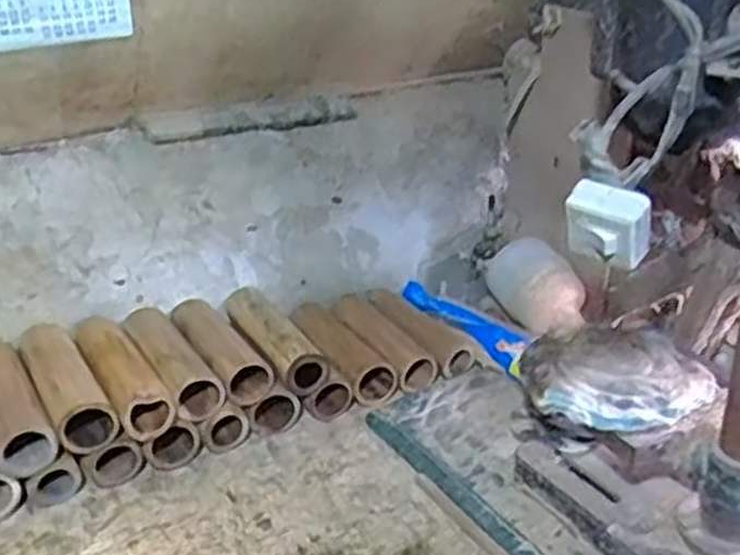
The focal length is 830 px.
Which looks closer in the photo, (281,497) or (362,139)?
(281,497)

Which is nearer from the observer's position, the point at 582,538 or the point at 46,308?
the point at 582,538

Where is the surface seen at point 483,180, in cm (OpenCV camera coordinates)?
(16.0, -13.6, 117.4)

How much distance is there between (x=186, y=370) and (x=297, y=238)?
261 mm

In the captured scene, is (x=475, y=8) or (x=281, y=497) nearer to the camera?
(x=281, y=497)

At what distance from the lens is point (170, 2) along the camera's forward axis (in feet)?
2.780

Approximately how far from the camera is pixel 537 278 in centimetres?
103.0

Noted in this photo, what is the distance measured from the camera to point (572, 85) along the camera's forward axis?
0.982 metres

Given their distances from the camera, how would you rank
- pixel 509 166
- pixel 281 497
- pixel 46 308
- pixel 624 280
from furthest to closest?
pixel 509 166 → pixel 624 280 → pixel 46 308 → pixel 281 497

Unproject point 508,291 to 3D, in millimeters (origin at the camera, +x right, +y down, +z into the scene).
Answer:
(180, 18, 1072)

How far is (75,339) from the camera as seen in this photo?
93.0 centimetres

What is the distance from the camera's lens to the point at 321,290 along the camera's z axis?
3.656 feet

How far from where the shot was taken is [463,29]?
105.4 cm

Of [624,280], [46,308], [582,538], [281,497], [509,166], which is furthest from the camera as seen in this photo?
[509,166]

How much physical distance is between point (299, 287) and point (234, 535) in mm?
389

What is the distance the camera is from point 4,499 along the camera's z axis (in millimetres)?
813

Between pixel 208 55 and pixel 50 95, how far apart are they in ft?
0.541

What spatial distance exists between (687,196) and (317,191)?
1.432 ft

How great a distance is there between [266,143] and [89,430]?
377mm

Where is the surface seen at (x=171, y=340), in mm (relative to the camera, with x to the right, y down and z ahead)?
(-213, 68, 907)

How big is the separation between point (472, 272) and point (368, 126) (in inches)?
10.50

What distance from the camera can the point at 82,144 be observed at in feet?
2.998

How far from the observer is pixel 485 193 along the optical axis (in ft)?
3.877
